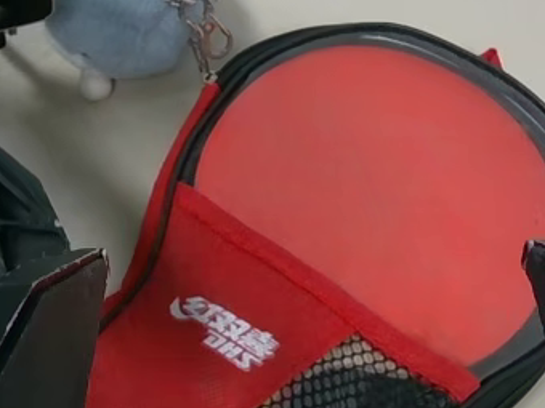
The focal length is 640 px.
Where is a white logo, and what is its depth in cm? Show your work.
Pixel: (238, 341)
Endpoints: (171, 304), (266, 358)
Size in pixels = sqrt((266 - 171)^2 + (358 - 304)^2) = 109 px
Physical size ≈ 3.7 cm
Distance = focal length * physical size / size in pixels = 640 * 3.7 / 109 = 21.7 cm
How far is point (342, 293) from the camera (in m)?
0.224
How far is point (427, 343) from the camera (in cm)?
23.1
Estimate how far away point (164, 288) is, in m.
0.219
